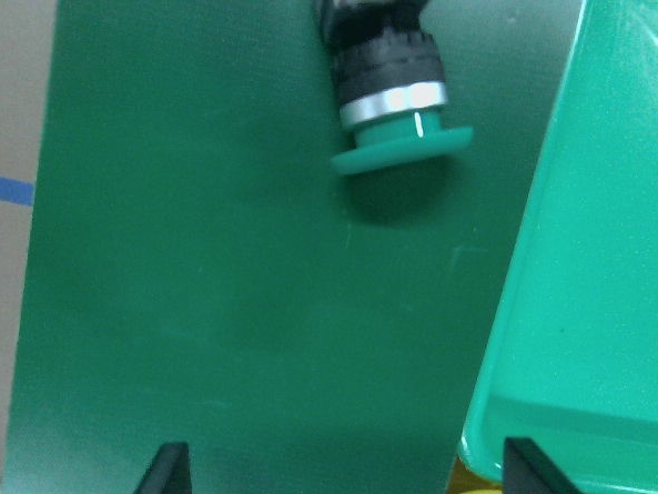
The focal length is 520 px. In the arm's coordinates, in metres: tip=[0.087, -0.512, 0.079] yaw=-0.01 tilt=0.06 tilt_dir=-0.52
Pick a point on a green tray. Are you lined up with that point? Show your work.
Green tray: pixel (567, 380)
Where the gripper would land: (337, 430)
Gap right in the image ≈ 0.118 m
Gap up in the image ≈ -0.012 m, after correcting for the viewing angle (in raw pixels, the point is above the landing spot)
Image right, in the arm's axes = (cos(yaw), sin(yaw)) = (cos(-0.01), sin(-0.01)) = (1.000, -0.010)
Image up, in the arm's axes = (-sin(yaw), cos(yaw)) = (0.010, 1.000)
Move = gap right * image right + gap up * image up = 0.118 * (1.000, -0.010) + (-0.012) * (0.010, 1.000) = (0.118, -0.013) m
New position = tip + move = (0.087, -0.512) + (0.118, -0.013) = (0.205, -0.525) m
Distance to move = sqrt(0.118^2 + (-0.013)^2) = 0.119 m
Lined up (within 0.02 m)? 0.119 >= 0.02, so no
